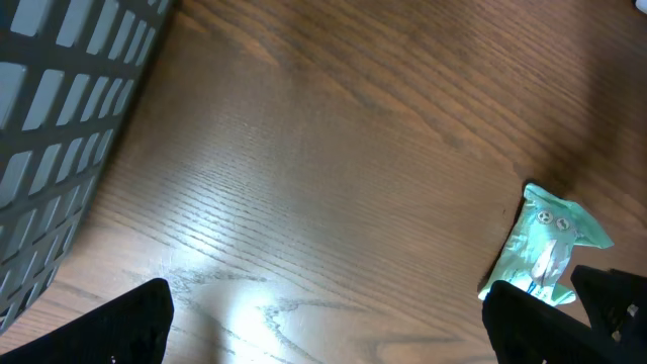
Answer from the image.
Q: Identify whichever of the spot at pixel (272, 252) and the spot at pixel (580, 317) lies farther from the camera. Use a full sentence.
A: Checking the spot at pixel (272, 252) against the spot at pixel (580, 317), the farther from the camera turns out to be the spot at pixel (580, 317).
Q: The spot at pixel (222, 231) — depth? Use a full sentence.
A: By my estimate, the spot at pixel (222, 231) is 11.7 in from the camera.
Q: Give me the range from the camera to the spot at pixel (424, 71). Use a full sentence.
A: From the lens, the spot at pixel (424, 71) is about 11.4 in away.
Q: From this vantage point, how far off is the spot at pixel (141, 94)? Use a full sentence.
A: The spot at pixel (141, 94) is at a depth of 10.4 in.
